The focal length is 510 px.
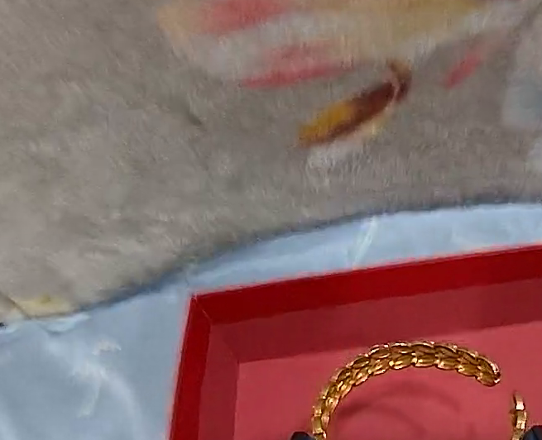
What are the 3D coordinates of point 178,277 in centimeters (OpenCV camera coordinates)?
(-5.5, 3.2, 29.6)

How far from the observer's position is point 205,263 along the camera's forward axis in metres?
0.29

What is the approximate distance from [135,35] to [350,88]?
93 mm

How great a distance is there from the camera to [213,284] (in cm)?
28.6

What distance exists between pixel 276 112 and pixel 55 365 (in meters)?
0.19

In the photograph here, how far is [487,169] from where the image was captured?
232mm

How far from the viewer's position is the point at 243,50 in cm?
19.9

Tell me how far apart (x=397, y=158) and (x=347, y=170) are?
0.079 ft

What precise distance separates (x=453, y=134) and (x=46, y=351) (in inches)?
10.18

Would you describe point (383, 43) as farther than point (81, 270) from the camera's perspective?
No

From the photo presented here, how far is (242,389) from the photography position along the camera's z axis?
211 millimetres

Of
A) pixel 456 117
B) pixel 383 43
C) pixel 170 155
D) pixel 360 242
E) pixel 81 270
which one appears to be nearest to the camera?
pixel 383 43

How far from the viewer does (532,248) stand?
0.543 ft

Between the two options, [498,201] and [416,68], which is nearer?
[416,68]

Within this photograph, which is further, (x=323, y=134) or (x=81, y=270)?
(x=81, y=270)

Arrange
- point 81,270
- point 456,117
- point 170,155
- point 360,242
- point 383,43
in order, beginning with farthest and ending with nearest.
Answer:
point 81,270
point 360,242
point 170,155
point 456,117
point 383,43

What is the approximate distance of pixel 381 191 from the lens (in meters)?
0.25

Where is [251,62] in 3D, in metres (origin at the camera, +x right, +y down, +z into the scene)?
(-0.011, -0.064, 0.203)

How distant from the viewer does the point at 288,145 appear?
23.3 cm

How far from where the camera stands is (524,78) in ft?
0.63

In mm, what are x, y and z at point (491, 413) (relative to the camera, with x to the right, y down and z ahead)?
(82, 73, 169)

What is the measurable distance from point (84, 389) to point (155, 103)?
0.483 ft

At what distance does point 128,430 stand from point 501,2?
244mm
